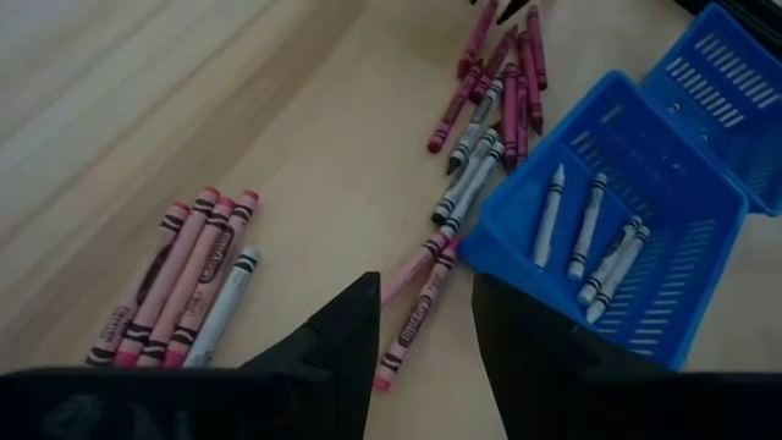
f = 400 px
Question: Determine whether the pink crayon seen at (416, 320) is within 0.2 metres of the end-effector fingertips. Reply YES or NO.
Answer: YES

